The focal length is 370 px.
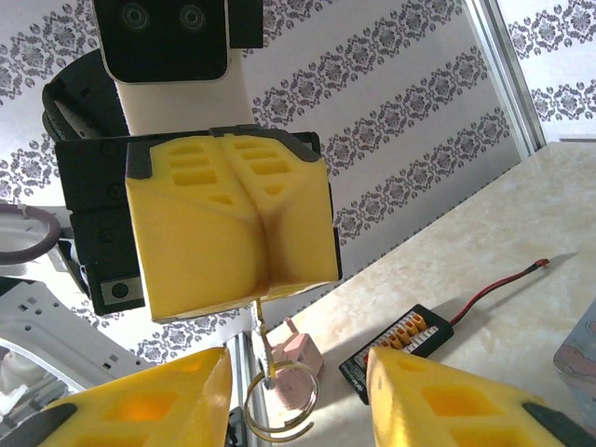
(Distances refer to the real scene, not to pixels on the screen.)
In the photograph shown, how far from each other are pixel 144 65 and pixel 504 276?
506 millimetres

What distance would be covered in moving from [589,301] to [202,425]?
1.531ft

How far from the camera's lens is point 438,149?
753 millimetres

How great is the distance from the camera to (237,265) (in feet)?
0.238

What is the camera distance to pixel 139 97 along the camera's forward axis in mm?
133

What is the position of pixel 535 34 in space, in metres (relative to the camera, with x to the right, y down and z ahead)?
(0.419, -0.341, 0.642)

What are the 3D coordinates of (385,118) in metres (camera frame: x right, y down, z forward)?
(0.170, -0.213, 0.716)

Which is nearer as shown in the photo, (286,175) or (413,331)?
(286,175)

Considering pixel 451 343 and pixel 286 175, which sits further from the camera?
pixel 451 343

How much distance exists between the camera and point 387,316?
1.815 feet

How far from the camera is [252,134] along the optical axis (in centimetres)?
12.4

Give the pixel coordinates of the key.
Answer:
[263,334]

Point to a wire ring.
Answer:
[279,405]

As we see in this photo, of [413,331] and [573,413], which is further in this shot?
[413,331]

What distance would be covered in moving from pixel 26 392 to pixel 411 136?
1.309 metres

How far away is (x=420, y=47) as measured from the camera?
69.5 cm

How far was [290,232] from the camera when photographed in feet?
0.244

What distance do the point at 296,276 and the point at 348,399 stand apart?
43.9 centimetres

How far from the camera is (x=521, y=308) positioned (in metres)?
0.431

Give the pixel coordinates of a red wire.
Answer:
[499, 284]
